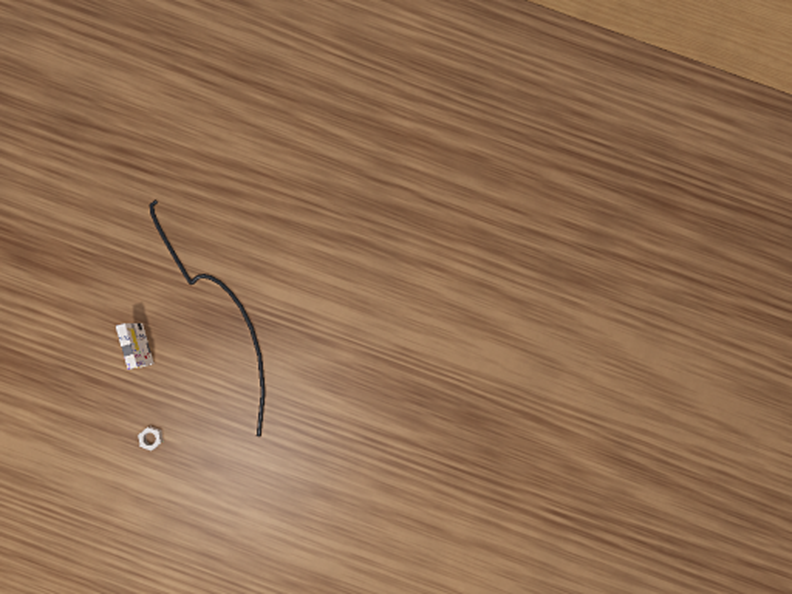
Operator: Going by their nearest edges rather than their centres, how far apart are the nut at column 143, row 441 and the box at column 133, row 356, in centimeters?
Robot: Roughly 5.7cm
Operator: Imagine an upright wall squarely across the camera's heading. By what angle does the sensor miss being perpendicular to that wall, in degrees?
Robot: Roughly 2°
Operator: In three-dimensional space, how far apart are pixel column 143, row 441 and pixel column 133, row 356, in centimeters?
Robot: Roughly 9.2cm
